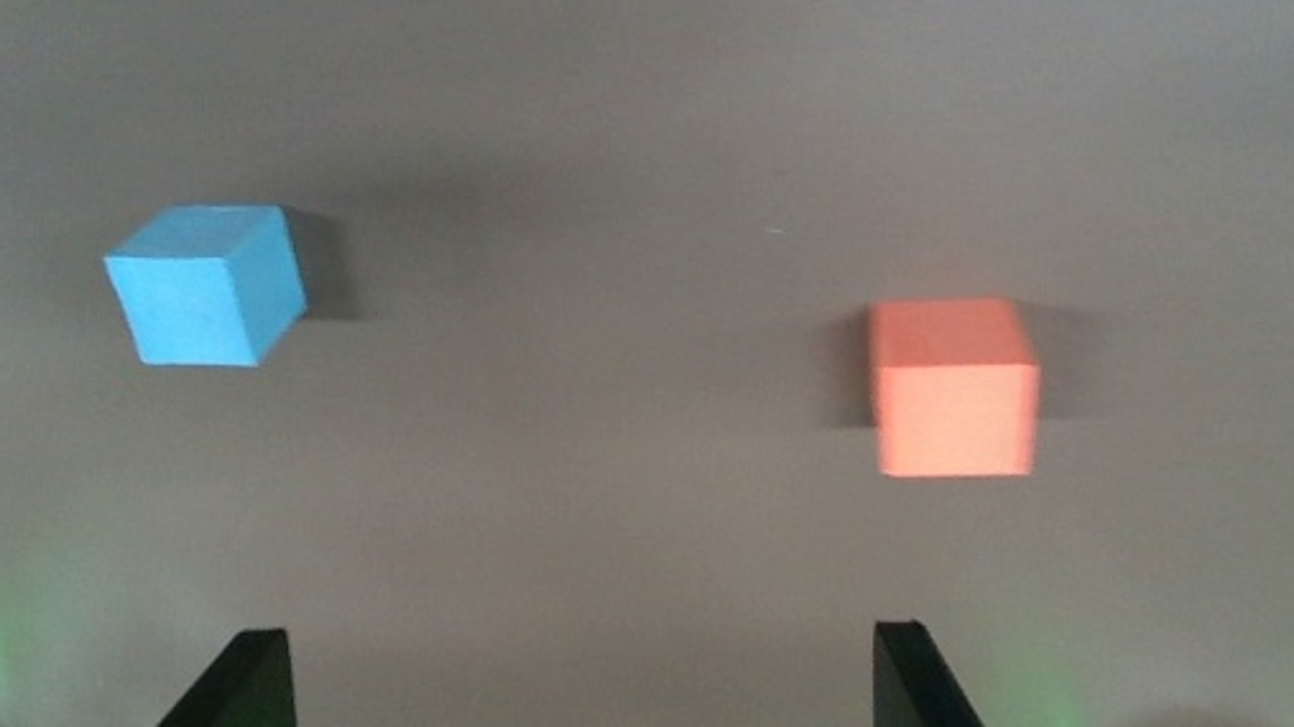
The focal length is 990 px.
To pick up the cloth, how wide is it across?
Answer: I don't see the cloth anywhere in the frame.
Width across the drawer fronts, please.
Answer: I don't see any drawer fronts in this image.
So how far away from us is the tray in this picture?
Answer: No tray in view, so I can't say.
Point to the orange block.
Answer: x=950, y=389
